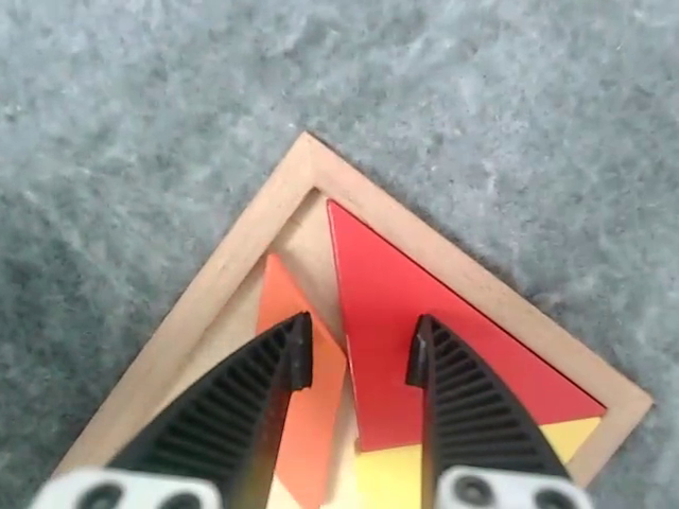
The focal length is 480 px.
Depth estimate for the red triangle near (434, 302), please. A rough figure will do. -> That's 13 cm.
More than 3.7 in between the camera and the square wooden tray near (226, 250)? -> yes
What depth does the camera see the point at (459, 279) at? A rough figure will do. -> I'd say 13 cm.
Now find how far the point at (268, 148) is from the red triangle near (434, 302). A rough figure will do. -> I'd say 6 cm.
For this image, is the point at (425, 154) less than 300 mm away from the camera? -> yes
